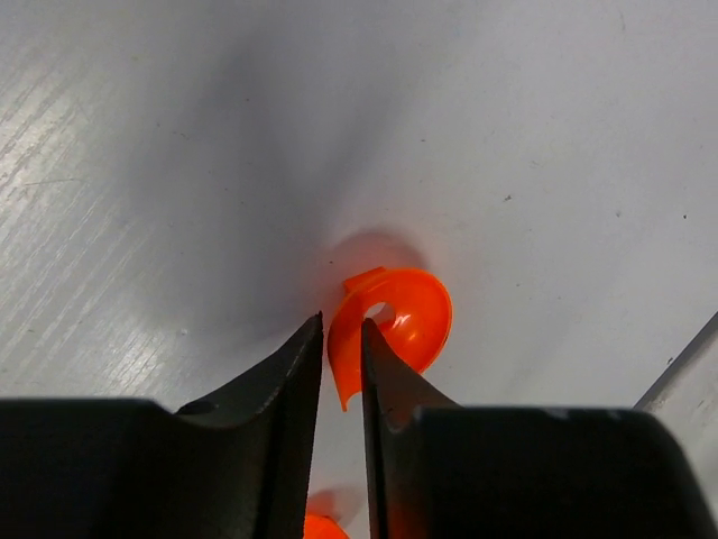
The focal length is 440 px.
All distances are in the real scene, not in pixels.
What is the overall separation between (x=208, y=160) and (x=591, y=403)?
248mm

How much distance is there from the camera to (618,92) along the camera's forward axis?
17.3cm

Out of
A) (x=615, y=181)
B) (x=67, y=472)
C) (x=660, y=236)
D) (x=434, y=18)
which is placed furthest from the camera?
(x=660, y=236)

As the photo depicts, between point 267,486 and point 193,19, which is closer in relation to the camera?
point 267,486

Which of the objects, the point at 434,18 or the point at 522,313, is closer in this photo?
the point at 434,18

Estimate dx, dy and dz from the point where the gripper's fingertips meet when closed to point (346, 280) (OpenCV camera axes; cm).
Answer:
(0.2, -1.5, 0.8)

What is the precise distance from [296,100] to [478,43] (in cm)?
6.4

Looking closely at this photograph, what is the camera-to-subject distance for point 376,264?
0.16 meters

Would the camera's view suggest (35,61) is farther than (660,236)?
No

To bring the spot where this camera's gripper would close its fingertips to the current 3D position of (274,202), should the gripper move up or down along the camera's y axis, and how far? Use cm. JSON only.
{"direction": "up", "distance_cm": 3.9}

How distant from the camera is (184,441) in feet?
0.14

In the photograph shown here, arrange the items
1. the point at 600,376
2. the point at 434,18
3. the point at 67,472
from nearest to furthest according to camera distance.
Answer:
the point at 67,472
the point at 434,18
the point at 600,376

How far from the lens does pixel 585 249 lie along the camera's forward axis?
20.1 centimetres

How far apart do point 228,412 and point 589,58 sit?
0.17 meters

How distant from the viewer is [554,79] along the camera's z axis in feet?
0.52

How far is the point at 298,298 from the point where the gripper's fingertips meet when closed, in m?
0.02

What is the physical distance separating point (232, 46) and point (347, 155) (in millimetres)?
45

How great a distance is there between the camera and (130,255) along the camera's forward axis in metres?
0.12

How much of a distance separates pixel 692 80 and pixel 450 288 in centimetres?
13.8

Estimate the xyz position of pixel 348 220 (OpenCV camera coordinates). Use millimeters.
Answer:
(-3, -17, 148)

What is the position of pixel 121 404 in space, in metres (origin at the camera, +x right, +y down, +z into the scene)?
(-0.019, 0.011, 0.035)

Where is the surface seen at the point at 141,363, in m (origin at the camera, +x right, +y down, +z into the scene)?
(-0.069, 0.029, 0.139)

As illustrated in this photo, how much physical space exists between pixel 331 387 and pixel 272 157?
0.301 ft

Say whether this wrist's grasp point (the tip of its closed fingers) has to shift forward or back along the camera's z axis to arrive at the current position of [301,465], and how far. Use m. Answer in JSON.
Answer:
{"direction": "back", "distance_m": 0.052}

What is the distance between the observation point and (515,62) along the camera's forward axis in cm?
15.0

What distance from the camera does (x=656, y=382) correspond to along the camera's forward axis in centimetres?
27.7

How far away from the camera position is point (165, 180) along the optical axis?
122mm
